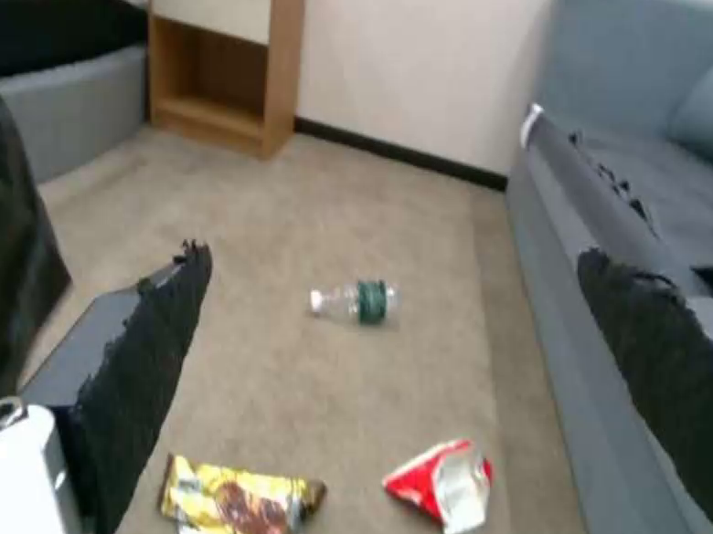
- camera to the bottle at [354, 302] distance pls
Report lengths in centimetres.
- around 89.2 centimetres
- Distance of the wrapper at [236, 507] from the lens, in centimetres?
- around 54.8 centimetres
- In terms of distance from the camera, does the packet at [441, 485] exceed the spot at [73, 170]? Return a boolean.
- false
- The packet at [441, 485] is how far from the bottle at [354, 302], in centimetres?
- around 35.7 centimetres
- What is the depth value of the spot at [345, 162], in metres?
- around 1.570 metres
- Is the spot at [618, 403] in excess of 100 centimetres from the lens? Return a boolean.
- false
